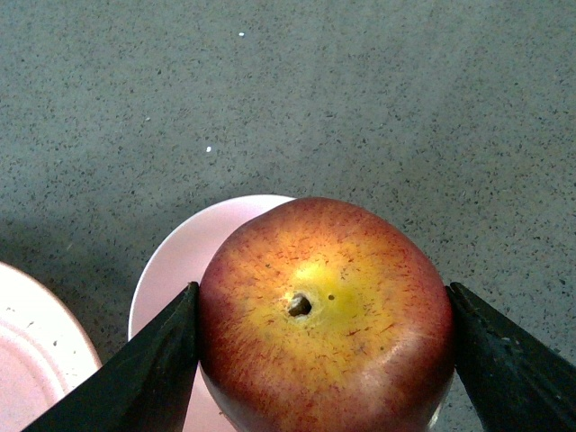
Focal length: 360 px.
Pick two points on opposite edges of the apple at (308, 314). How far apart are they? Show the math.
Physical size ~ 6.3 cm
Endpoints: (199, 314), (451, 314)
Apparent size = 451 - 199 = 252 px
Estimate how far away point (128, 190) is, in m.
0.22
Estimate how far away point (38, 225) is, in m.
0.21
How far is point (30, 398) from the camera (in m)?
0.17
